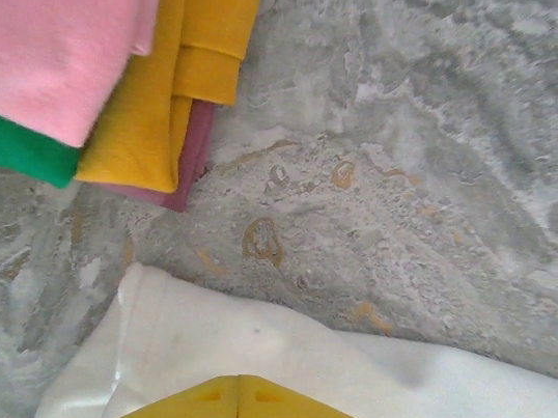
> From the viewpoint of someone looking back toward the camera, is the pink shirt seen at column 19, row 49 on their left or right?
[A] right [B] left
[A] right
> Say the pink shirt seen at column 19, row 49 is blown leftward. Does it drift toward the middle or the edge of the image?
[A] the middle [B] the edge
[B] the edge
